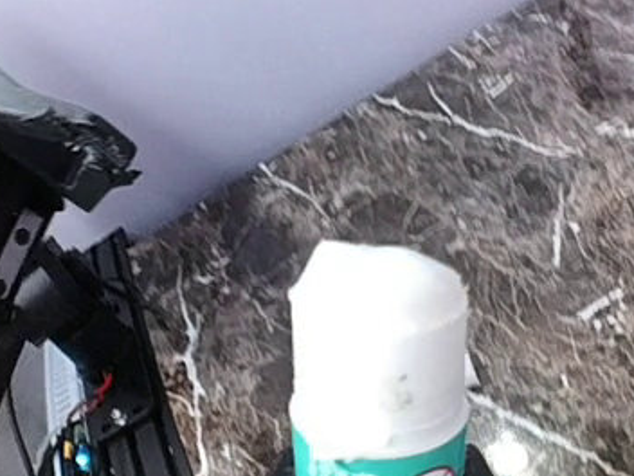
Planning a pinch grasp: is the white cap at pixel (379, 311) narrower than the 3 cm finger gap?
yes
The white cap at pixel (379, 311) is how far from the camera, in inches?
2.5
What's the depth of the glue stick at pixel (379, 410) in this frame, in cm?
6.5
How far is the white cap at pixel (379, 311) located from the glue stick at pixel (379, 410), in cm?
1.2
